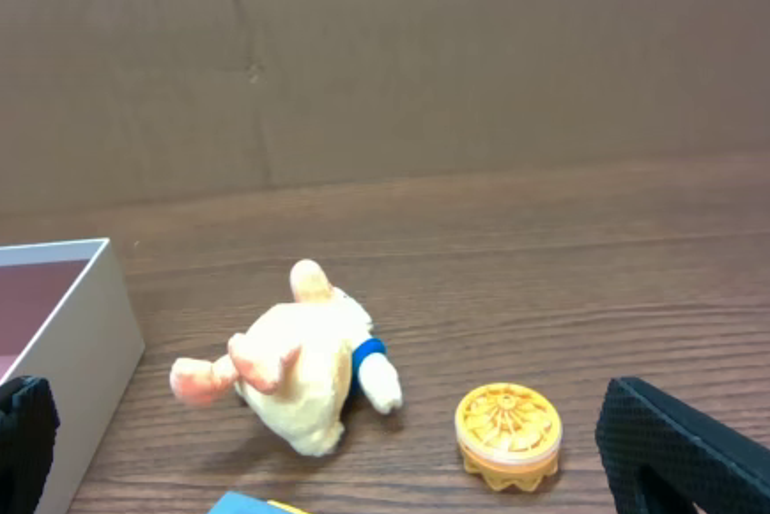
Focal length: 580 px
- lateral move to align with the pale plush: 1.7 cm to the left
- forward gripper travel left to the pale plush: 15.1 cm
